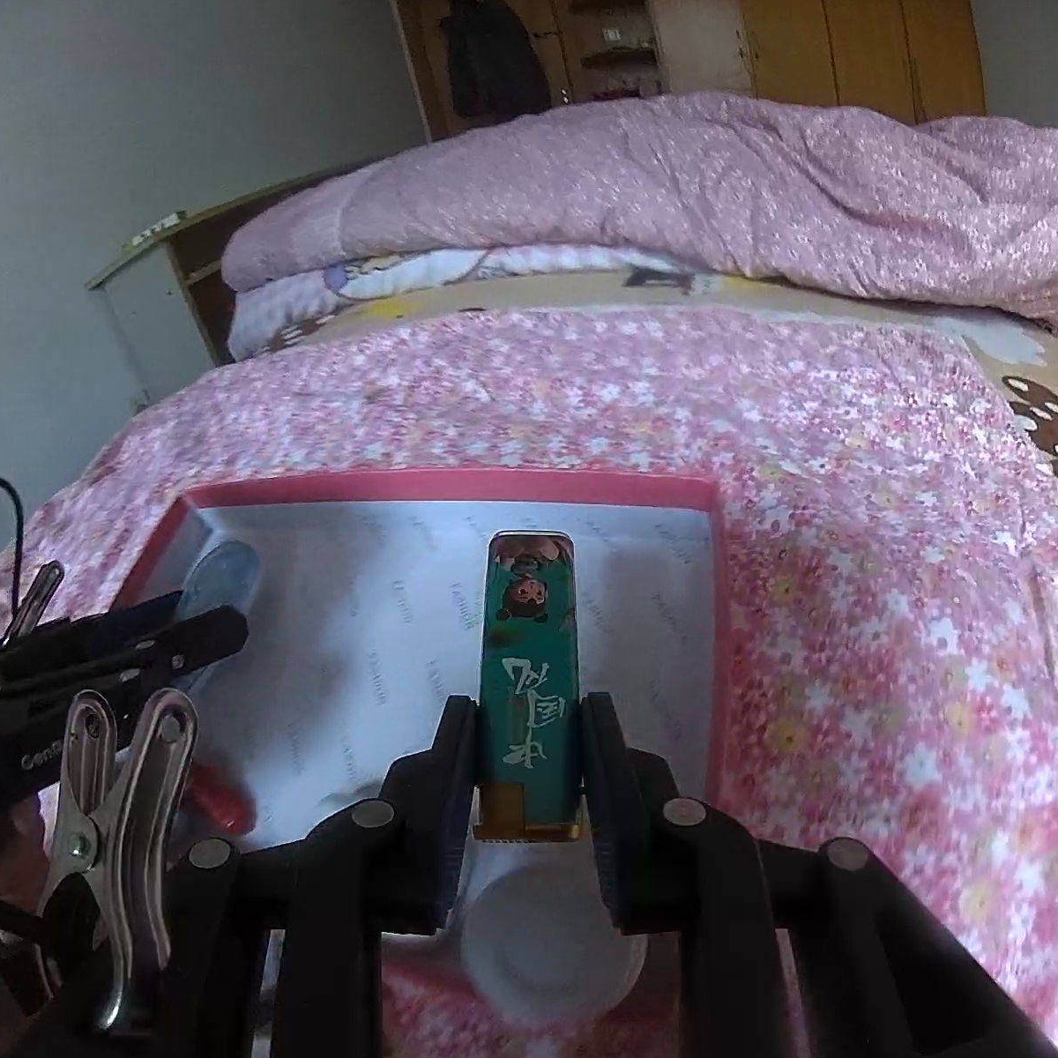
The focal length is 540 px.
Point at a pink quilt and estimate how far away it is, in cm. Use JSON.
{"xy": [708, 182], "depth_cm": 47.0}
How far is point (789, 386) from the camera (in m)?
0.314
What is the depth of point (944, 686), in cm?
13.8
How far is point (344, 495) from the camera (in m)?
0.240
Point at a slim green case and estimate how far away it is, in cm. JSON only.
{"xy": [529, 658], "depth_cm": 12.1}
